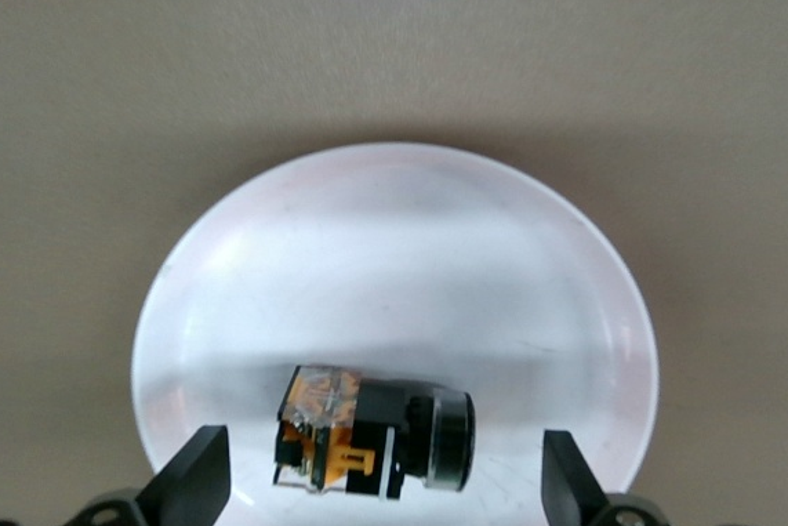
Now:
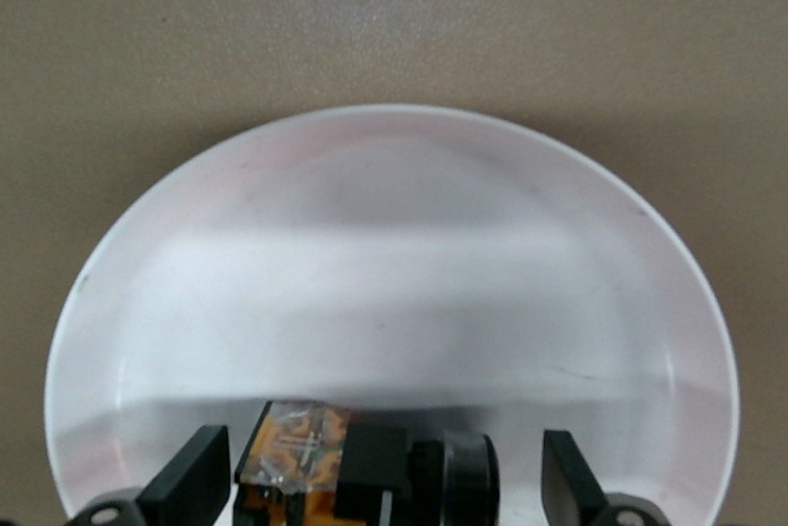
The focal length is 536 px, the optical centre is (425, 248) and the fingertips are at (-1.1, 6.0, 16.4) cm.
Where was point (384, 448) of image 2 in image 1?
[388, 400]
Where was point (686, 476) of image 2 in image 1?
[621, 427]
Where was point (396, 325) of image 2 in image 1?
[398, 306]
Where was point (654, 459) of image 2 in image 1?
[598, 412]
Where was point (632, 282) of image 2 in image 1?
[578, 276]
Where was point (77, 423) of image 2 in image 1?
[155, 378]
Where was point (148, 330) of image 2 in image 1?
[207, 308]
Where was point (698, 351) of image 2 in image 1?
[627, 330]
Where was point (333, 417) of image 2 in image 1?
[348, 378]
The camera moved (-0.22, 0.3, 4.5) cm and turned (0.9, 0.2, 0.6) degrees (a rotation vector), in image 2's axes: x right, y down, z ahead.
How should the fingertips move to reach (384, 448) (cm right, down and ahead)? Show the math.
Match in image 1: (388, 400)
Lens distortion: small
Corrected for the turn = (388, 400) rotated by (-0.9, -0.2, -0.6) degrees = (388, 410)
Shift in y = 410 - 448 = -38 px
Pixels from centre = 410 - 248 = 162 px
Depth = (focal length * move down - pixels from centre * move ahead) / shift = (536 * 0.3 - 162 * 4.5) / (-38) = (160.8 - 729) / (-38) = -568.2 / (-38) = 15.0 cm
Right of the camera = (x - centre x) * depth / focal length = (384 - 425) * 15.0 / 536 = -1.1 cm
Down from the camera = (y - centre y) * depth / focal length = (448 - 248) * 15.0 / 536 = 5.6 cm
Offset = (right, down, depth) - fingertips = (-1.1, 5.6, 15.0) - (-1.1, 6.0, 16.4) = (0.0, -0.4, -1.4) cm
Is that point where the fingertips would close? yes
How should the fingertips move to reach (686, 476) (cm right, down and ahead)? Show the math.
Match in image 1: (621, 427)
Lens distortion: small
Corrected for the turn = (621, 427) rotated by (-0.9, -0.2, -0.6) degrees = (622, 434)
Shift in x = 622 - 686 = -64 px
Pixels from centre = 622 - 425 = 197 px
Depth = (focal length * move right - pixels from centre * move ahead) / shift = (536 * (-0.22) - 197 * 4.5) / (-64) = (-117.92 - 886.5) / (-64) = -1004.42 / (-64) = 15.7 cm
Right of the camera = (x - centre x) * depth / focal length = (686 - 425) * 15.7 / 536 = 7.6 cm
Down from the camera = (y - centre y) * depth / focal length = (476 - 248) * 15.7 / 536 = 6.7 cm
Offset = (right, down, depth) - fingertips = (7.6, 6.7, 15.7) - (-1.1, 6.0, 16.4) = (8.7, 0.7, -0.7) cm
Is that point where the fingertips would close? no
